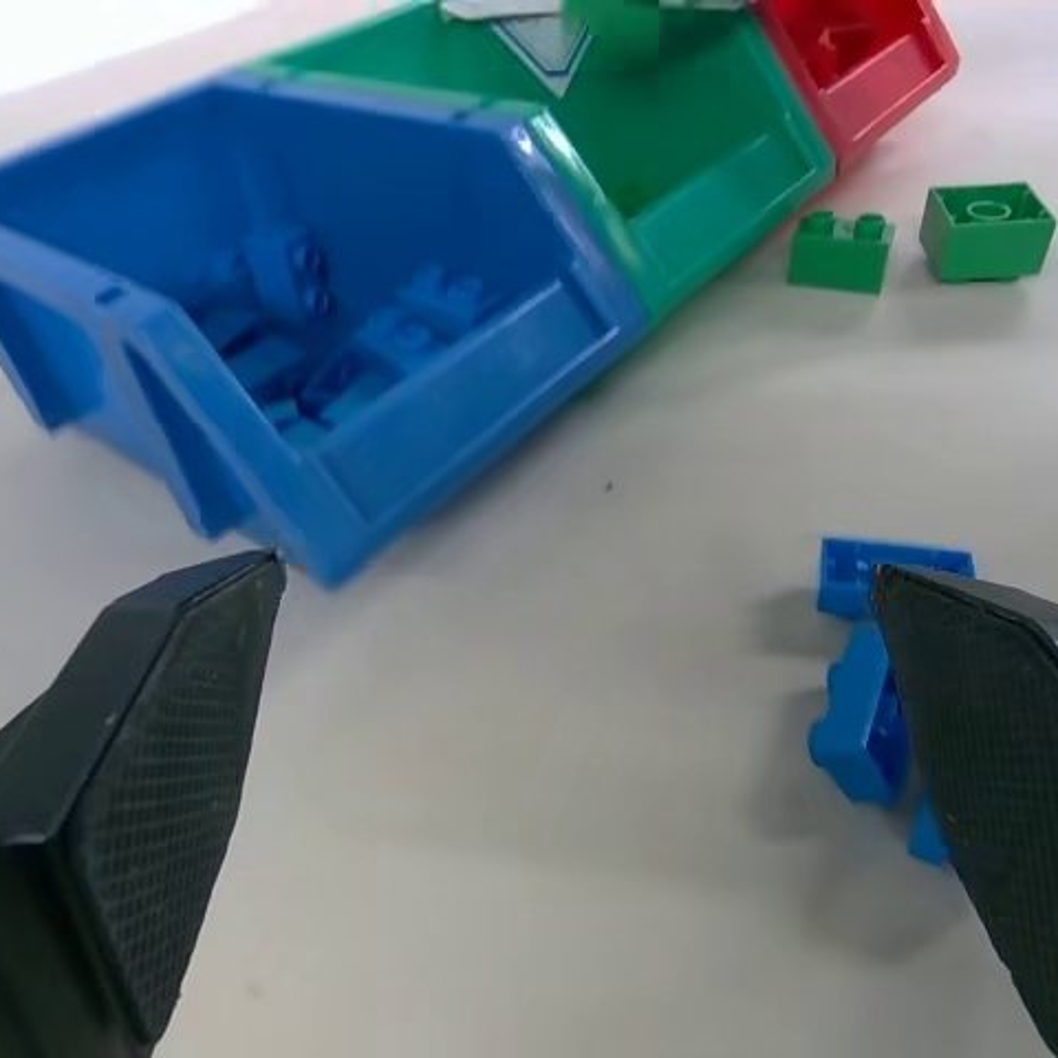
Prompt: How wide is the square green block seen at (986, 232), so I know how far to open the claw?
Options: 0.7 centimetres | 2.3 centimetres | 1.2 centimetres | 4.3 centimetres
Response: 4.3 centimetres

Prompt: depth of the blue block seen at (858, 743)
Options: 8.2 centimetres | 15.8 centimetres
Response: 15.8 centimetres

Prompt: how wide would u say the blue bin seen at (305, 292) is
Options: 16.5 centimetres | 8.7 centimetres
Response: 16.5 centimetres

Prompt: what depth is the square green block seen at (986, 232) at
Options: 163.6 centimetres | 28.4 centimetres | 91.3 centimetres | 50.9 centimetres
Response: 28.4 centimetres

